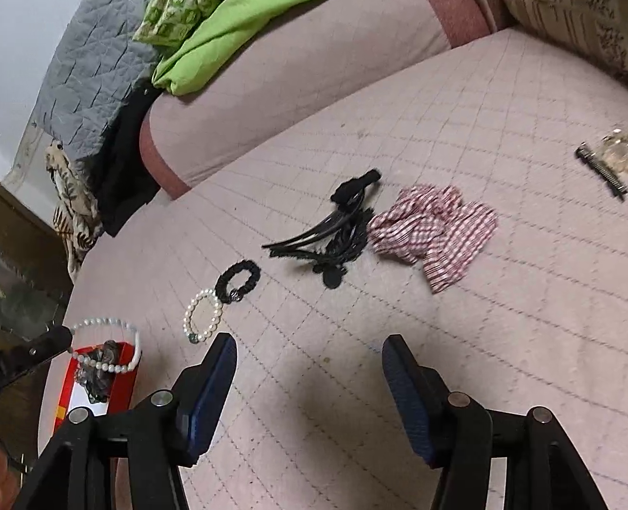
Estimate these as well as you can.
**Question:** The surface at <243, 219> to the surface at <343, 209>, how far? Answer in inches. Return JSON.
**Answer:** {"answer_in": 6.8}

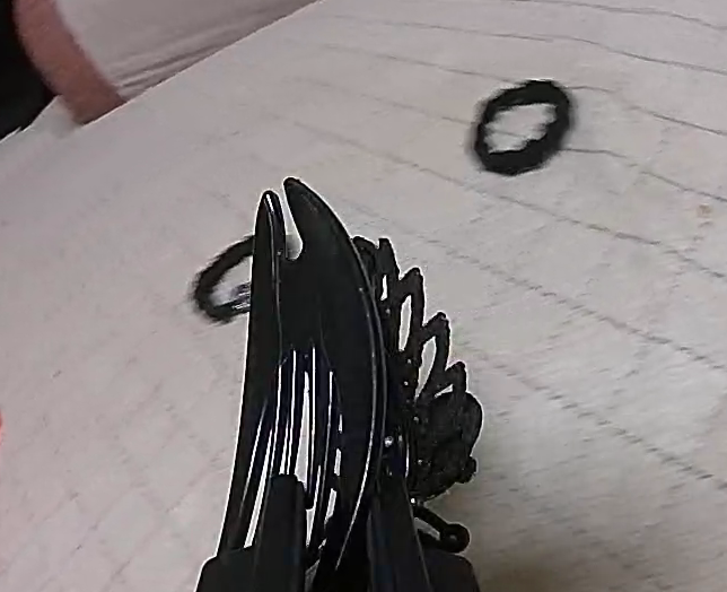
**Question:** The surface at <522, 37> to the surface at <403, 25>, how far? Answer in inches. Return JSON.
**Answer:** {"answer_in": 4.2}

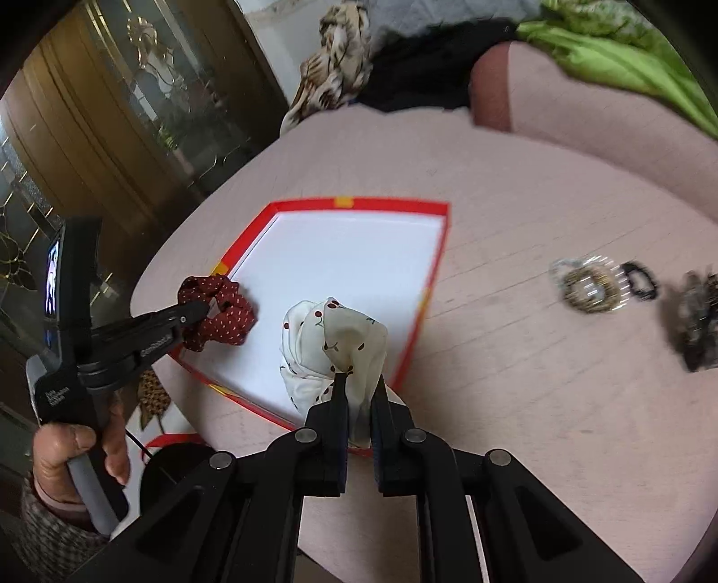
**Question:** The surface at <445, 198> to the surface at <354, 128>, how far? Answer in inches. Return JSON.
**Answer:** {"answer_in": 14.6}

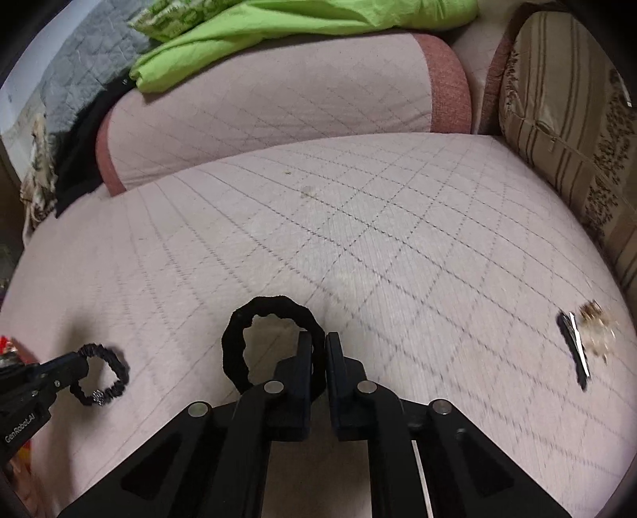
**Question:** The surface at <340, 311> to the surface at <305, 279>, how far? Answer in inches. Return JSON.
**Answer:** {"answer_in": 1.4}

